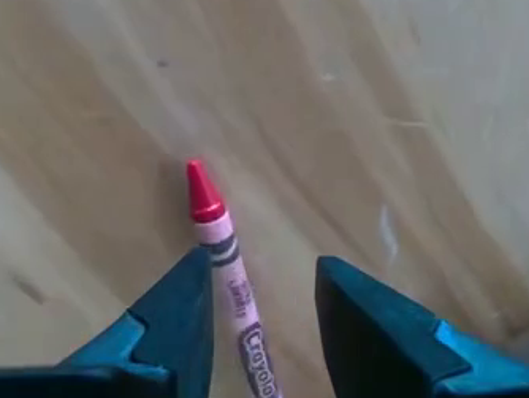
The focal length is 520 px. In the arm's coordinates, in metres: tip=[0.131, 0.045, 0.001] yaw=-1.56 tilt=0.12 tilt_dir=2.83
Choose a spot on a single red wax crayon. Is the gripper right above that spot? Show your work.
Single red wax crayon: pixel (233, 298)
Where the gripper would land: (276, 230)
Error right in the picture: about -0.009 m
Error up in the picture: about -0.017 m
Picture right, in the arm's axes = (cos(yaw), sin(yaw)) = (cos(-1.56), sin(-1.56)) = (0.011, -1.000)
Picture up, in the arm's axes = (-sin(yaw), cos(yaw)) = (1.000, 0.011)
Move = error right * picture right + error up * picture up = -0.009 * (0.011, -1.000) + (-0.017) * (1.000, 0.011) = (-0.017, 0.009) m
Goal = tip + move = (0.131, 0.045) + (-0.017, 0.009) = (0.114, 0.054) m
Length of the move = sqrt((-0.017)^2 + 0.009^2) = 0.019 m
Lined up (within 0.02 m)? 0.019 < 0.02, so yes
